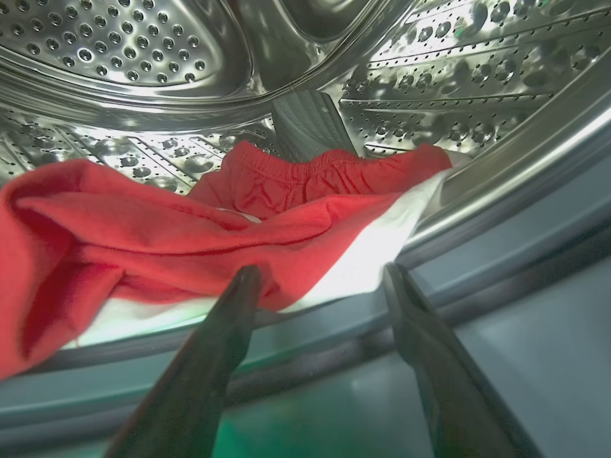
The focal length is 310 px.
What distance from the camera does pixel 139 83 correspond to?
271 millimetres

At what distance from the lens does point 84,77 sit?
0.254 metres

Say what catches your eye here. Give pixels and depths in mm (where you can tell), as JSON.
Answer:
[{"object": "steel drum", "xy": [104, 51], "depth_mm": 249}, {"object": "grey rubber ring", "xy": [550, 210]}]

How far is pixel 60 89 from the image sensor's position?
0.249 metres

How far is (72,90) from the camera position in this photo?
0.836 ft

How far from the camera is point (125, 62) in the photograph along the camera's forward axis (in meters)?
0.259

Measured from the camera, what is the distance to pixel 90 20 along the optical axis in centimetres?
23.2
